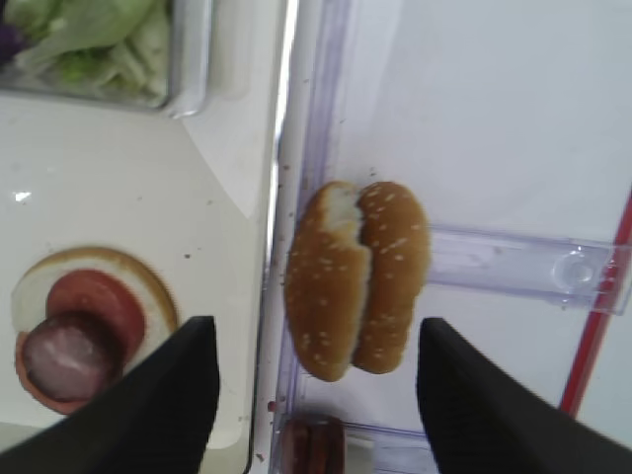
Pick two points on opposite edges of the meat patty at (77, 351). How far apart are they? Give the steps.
Actual size ≈ 5.2 cm
Edge pixels: (36, 388), (107, 326)
Size in pixels = sqrt((107 - 36)^2 + (388 - 326)^2) = 94 px
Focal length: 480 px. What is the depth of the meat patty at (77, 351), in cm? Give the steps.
Depth = focal length * actual size / size in pixels = 480 * 5.2 / 94 = 26.6 cm
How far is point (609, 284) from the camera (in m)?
0.262
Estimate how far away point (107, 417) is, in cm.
7.5
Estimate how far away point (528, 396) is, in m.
0.082
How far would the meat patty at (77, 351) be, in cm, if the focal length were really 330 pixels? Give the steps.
Depth = focal length * actual size / size in pixels = 330 * 5.2 / 94 = 18.3 cm
